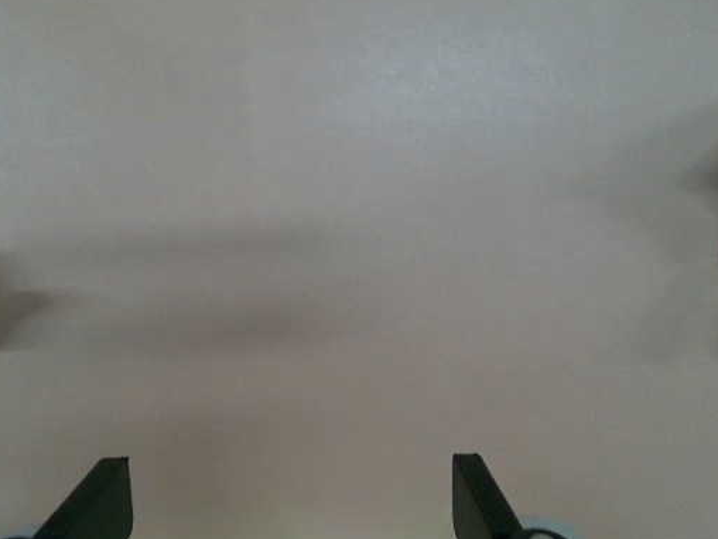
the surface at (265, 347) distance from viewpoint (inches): 25.5
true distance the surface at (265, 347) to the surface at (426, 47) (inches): 15.0
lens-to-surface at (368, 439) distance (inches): 26.6
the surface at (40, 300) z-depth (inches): 24.7
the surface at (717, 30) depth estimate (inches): 22.9
